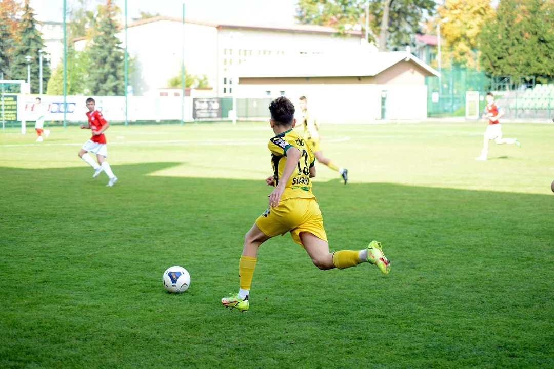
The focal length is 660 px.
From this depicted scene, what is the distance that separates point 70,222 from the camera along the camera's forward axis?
371 inches

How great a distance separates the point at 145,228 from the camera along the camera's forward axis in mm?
9086

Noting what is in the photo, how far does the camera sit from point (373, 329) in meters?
4.97

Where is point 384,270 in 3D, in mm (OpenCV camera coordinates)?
(826, 660, 5047)

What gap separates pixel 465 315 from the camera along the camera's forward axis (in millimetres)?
5328

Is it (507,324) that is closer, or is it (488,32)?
(507,324)

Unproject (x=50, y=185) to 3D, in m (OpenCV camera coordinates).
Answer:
(-4.69, 0.03, 13.56)

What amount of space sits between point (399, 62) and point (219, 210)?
49.5 metres

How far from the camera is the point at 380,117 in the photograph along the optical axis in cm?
5622

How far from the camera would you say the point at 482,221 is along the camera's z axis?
32.2 feet

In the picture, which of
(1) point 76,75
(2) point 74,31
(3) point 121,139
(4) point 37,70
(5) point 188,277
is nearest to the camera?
(5) point 188,277

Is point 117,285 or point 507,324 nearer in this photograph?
point 507,324

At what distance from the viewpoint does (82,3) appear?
233 feet

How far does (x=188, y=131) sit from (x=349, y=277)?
31611 millimetres

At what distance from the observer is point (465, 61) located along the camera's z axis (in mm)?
75938

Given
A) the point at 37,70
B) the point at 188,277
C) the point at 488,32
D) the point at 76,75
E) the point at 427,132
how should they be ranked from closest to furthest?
1. the point at 188,277
2. the point at 427,132
3. the point at 37,70
4. the point at 76,75
5. the point at 488,32

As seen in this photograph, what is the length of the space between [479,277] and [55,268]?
4304 millimetres

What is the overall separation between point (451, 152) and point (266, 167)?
8.11 m

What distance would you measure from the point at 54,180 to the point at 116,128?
2570 centimetres

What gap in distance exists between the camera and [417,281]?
6.43 m

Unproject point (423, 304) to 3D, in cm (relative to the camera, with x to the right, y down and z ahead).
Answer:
(126, 103, 564)

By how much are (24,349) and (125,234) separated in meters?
4.28

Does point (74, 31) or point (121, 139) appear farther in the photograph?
point (74, 31)
